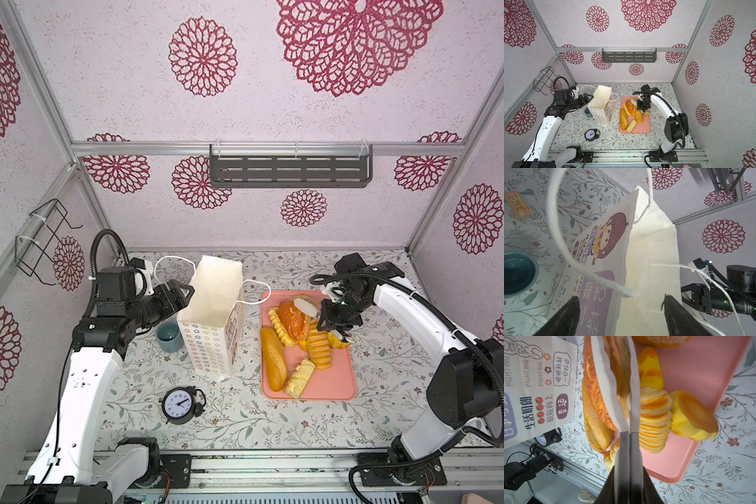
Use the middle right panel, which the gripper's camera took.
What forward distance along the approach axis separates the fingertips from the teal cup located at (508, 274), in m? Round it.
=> 0.12 metres
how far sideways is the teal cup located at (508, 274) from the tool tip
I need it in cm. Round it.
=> left: 24 centimetres
